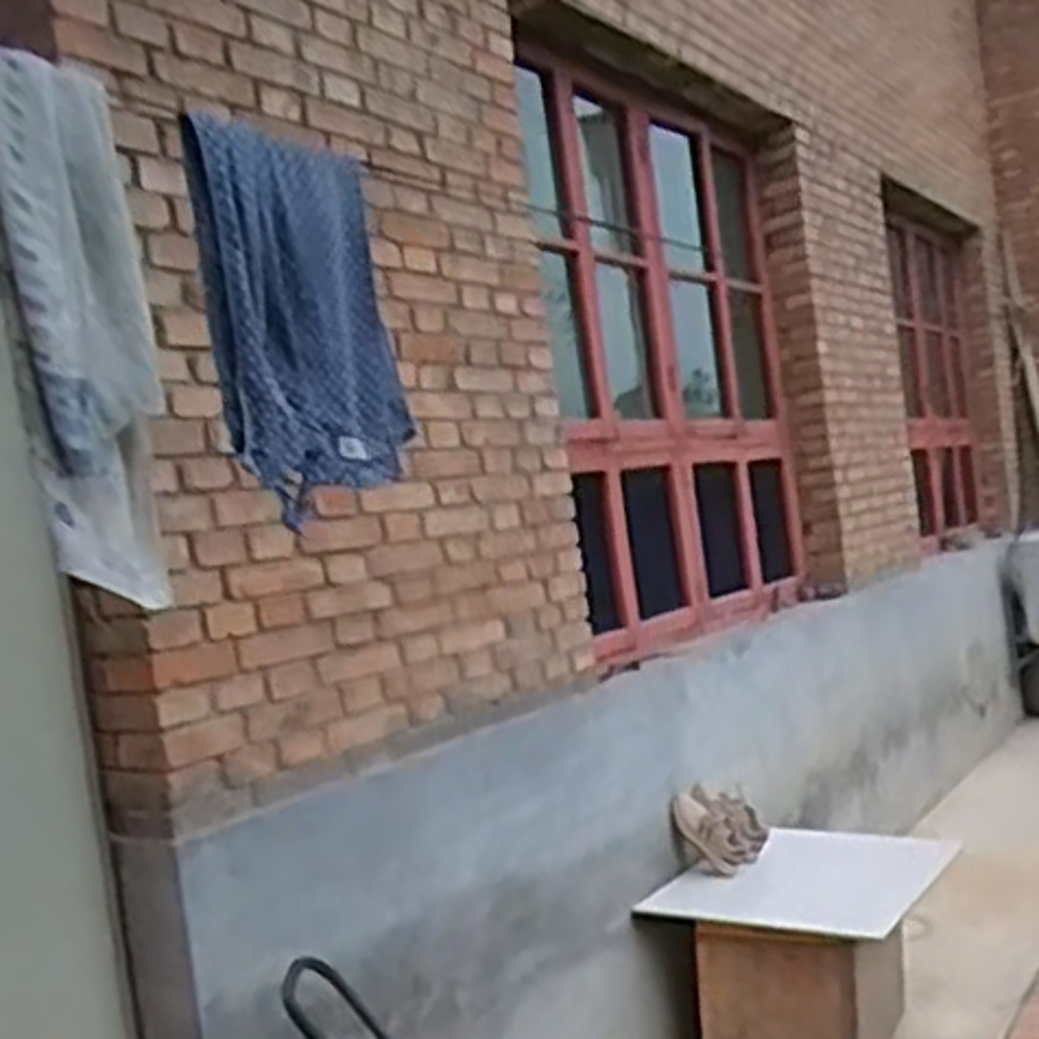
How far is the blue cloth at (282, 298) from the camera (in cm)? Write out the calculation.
Edges: (210, 113), (300, 531)
Physical size ~ 42.3 cm
Apparent size = sqrt((300 - 210)**2 + (531 - 113)**2) = 428 px
Focal length ~ 1270 px
Distance from the camera = focal length * physical size / apparent size = 1270 * 42.3 / 428 = 125.5 cm
